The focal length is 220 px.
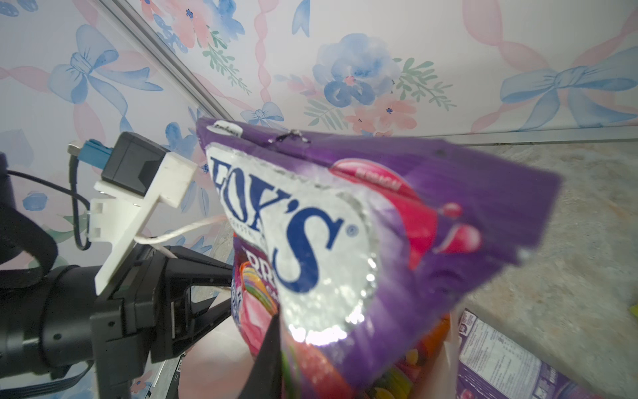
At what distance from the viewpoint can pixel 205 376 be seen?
180 mm

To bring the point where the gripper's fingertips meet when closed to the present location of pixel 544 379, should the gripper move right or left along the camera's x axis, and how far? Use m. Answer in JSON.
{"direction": "right", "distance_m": 0.261}

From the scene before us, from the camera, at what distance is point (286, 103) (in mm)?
540

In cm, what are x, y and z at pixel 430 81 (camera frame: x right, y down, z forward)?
(21.8, -18.8, 37.9)

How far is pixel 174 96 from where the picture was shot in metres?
0.56

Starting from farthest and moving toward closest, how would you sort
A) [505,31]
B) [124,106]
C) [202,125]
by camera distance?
[124,106] > [505,31] > [202,125]

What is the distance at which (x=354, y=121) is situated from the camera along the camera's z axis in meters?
0.51

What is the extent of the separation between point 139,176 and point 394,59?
398 millimetres

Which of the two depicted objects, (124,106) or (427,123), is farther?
(124,106)

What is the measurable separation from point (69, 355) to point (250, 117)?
0.58 meters

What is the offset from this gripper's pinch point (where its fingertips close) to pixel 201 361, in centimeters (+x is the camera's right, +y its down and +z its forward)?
(-8.1, 7.3, 8.8)

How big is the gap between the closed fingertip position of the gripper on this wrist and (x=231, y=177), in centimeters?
6.6

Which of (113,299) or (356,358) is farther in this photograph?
(113,299)

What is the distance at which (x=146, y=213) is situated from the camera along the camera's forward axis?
144mm

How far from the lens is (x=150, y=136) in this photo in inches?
20.52

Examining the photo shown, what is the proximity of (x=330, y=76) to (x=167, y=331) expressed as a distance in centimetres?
44.4

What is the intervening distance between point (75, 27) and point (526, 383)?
0.83 m

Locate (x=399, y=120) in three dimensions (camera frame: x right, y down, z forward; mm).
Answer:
(203, -155, 465)

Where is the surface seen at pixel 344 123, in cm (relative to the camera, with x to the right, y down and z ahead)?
(10.0, -16.9, 52.6)

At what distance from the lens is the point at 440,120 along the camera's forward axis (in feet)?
1.42

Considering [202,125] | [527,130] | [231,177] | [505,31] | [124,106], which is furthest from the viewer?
[124,106]

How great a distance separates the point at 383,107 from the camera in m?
0.45

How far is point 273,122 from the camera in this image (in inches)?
24.20

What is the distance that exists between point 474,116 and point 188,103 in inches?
25.33

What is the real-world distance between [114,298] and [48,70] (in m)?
0.50

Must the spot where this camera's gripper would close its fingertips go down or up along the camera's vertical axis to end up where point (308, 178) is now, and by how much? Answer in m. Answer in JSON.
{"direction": "up", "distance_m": 0.057}

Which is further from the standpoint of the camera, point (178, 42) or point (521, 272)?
point (178, 42)
